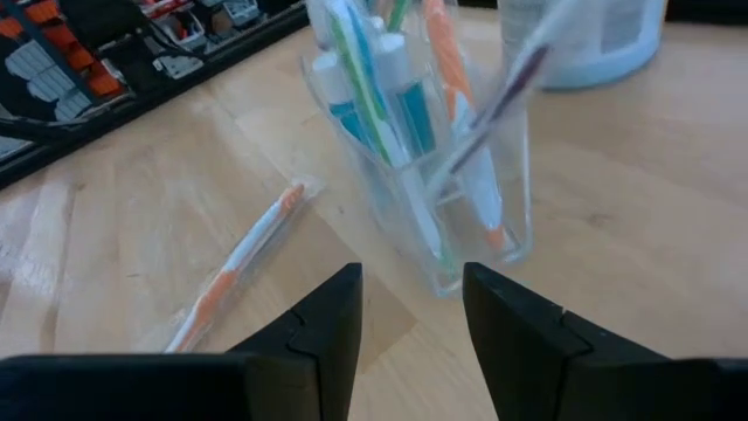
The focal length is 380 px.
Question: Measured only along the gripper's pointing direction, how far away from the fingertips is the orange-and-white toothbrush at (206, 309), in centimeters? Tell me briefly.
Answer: 8.3 centimetres or so.

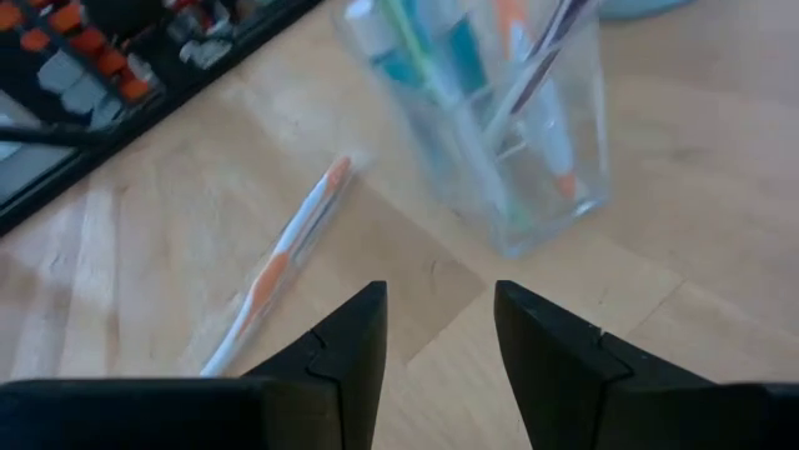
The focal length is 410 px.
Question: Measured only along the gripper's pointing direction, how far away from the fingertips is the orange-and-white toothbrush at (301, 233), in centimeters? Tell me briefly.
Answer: 12.6 centimetres or so.

